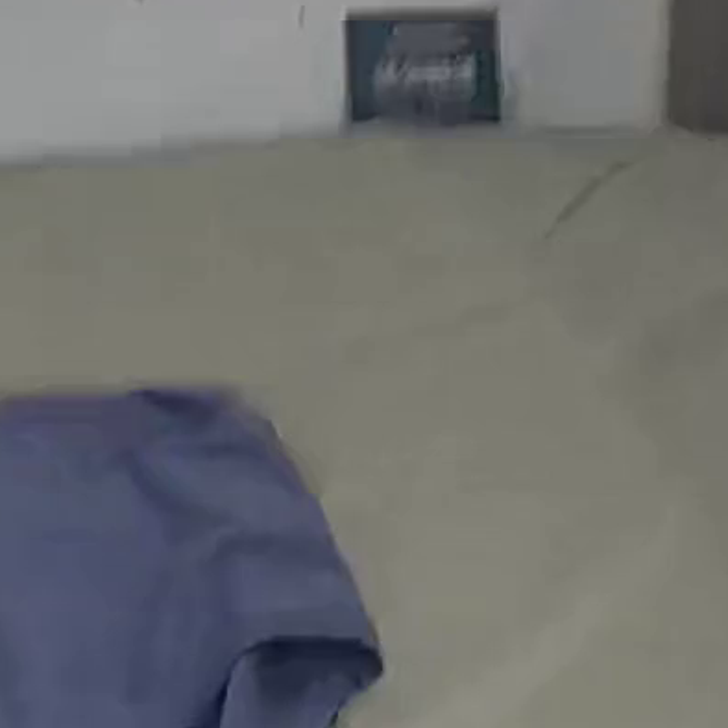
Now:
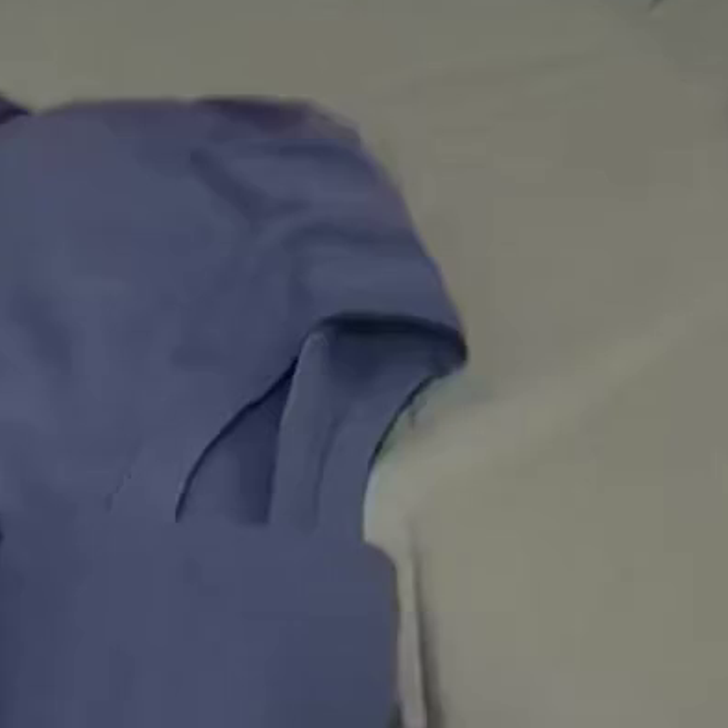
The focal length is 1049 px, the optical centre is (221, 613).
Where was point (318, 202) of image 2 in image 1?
[241, 511]
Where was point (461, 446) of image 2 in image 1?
out of view
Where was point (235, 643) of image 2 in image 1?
out of view
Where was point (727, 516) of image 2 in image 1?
out of view
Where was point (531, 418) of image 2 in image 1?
out of view
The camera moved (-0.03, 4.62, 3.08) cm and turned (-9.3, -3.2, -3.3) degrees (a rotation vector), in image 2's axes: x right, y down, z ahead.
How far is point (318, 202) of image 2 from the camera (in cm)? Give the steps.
In image 1: (241, 511)
Lens distortion: too large to triangulate
Depth ~ 36.7 cm
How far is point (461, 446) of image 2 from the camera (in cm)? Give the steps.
In image 1: out of view, so can't triangulate
Depth ~ 29.4 cm
